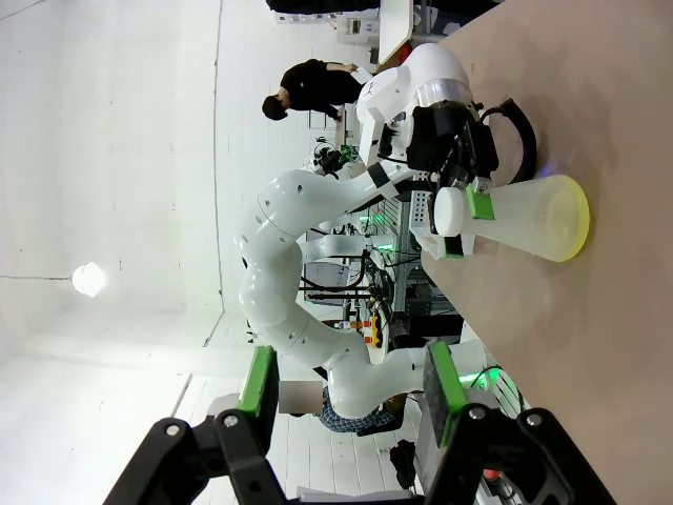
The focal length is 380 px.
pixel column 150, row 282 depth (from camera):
4.39 metres
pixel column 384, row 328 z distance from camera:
2.07 metres
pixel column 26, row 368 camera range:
3.24 metres
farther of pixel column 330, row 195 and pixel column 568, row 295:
Pixel column 330, row 195
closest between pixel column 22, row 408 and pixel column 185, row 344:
Pixel column 22, row 408
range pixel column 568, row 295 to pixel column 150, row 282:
4.78 metres
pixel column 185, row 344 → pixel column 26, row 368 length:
2.08 metres
